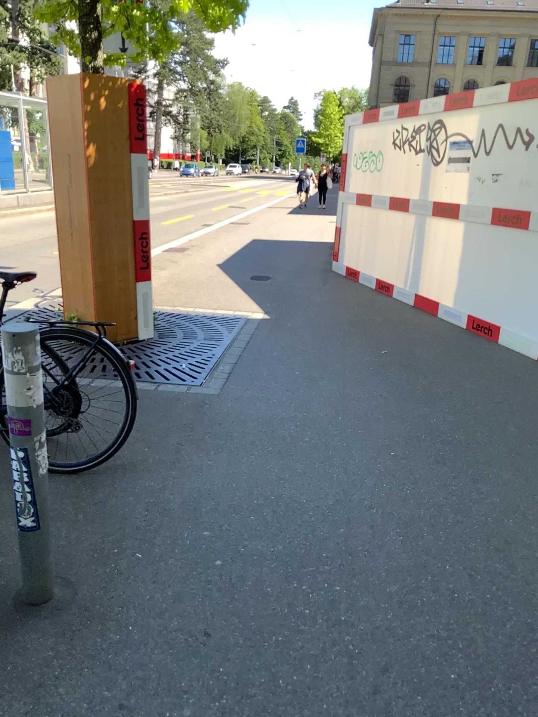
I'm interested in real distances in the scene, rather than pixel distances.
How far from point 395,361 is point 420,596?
2.68m

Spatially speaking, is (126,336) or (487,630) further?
(126,336)

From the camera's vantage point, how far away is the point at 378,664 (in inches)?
70.5

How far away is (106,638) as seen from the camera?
1.86 meters

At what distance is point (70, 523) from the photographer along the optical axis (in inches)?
95.9

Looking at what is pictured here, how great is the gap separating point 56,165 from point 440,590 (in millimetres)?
4109

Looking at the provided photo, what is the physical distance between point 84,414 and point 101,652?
5.34 feet

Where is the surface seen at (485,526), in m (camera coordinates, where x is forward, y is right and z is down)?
(2.49, 0.90, 0.71)

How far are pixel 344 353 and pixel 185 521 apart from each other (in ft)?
8.41

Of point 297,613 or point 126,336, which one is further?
point 126,336

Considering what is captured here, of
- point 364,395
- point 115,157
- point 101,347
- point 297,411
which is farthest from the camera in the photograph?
point 115,157

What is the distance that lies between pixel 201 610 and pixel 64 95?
12.8 ft

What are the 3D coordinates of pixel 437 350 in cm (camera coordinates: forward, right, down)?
(491, 138, -5)

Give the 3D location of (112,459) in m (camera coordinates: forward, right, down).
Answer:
(2.93, -0.78, 0.51)

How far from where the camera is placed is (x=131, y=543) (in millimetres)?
2326

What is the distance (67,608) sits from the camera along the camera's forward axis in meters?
1.99

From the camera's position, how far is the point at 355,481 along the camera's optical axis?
2.84 metres

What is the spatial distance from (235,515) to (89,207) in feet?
9.95

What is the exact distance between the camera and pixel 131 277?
493 cm

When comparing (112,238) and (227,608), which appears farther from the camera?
(112,238)

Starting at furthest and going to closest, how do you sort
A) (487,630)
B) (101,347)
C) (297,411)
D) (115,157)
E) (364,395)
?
1. (115,157)
2. (364,395)
3. (297,411)
4. (101,347)
5. (487,630)

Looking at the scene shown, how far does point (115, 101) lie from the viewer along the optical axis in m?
4.34

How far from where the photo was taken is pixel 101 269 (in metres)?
4.72
